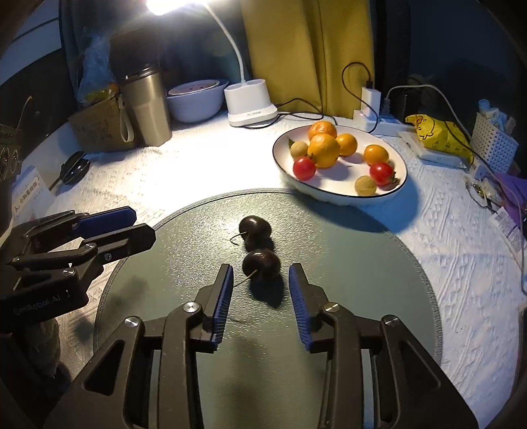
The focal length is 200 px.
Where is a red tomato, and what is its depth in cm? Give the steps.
Position in the image: (304, 169)
Opposite edges: (296, 159), (311, 177)
Apparent size = √((311 − 296)² + (177 − 159)²) = 23 px
Physical size ≈ 2.6 cm
Distance from the camera = focal length × physical size / apparent size = 200 × 2.6 / 23 = 22.6 cm
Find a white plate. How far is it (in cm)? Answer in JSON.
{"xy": [332, 185], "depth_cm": 22.5}
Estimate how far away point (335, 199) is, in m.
0.186
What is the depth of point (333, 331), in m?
0.066
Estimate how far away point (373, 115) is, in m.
0.322
